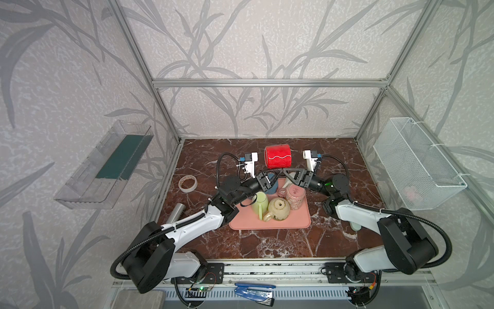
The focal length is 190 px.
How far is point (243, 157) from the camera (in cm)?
67.4
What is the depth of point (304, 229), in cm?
87.1
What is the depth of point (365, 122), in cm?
116.3
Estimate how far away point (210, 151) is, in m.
1.181
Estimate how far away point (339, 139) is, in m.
1.239
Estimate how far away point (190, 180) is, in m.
1.040
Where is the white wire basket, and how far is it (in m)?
(420, 173), 0.651 m
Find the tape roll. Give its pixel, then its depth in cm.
(191, 189), 98.4 cm
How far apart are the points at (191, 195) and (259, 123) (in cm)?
58.2
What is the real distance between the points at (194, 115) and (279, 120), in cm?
52.0
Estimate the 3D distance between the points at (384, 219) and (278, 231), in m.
0.488
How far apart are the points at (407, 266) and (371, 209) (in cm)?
14.5
